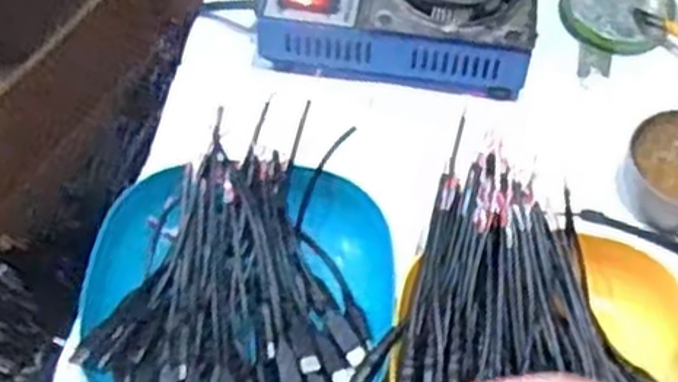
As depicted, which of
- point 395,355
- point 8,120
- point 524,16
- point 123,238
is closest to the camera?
point 395,355

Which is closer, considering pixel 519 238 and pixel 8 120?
pixel 519 238

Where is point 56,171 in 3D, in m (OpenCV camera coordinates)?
(-0.268, -0.019, 0.956)

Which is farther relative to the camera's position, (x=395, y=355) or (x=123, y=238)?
(x=123, y=238)

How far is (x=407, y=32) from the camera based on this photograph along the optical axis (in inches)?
21.07

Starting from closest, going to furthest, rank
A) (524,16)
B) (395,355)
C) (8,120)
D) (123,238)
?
(395,355)
(123,238)
(524,16)
(8,120)

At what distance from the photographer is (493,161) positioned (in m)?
0.48

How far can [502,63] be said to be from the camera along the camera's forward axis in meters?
0.54

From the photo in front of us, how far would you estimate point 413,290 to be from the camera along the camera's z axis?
0.45 meters

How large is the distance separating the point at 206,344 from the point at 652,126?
0.26 m

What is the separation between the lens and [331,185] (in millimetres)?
491

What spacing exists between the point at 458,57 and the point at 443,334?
0.556 ft

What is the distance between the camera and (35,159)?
3.071 feet

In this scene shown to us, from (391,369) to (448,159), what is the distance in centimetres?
10.6

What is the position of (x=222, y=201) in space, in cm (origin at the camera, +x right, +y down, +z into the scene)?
(-5.7, 0.5, 48.8)

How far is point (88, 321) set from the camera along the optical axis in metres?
0.45

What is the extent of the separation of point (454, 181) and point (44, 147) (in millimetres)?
572

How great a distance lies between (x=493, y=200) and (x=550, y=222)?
0.094 ft

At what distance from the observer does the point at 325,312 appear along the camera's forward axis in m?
0.47

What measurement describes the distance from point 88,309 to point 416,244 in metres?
0.15

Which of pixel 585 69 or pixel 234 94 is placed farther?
pixel 585 69

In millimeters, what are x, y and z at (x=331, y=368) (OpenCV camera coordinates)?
(-3, 79, 448)

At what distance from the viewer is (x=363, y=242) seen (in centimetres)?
48.0
